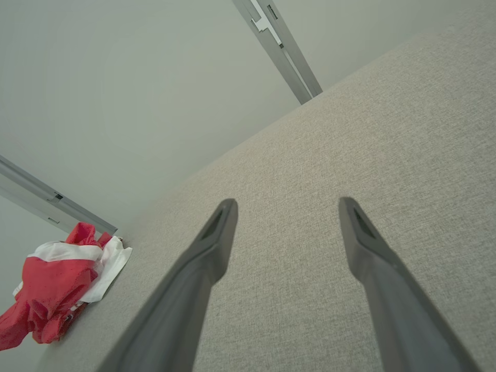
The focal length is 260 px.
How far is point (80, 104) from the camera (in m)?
0.77
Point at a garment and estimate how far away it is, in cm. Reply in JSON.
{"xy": [52, 289], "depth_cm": 37.5}
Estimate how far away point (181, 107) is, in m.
0.78
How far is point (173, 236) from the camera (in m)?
0.39
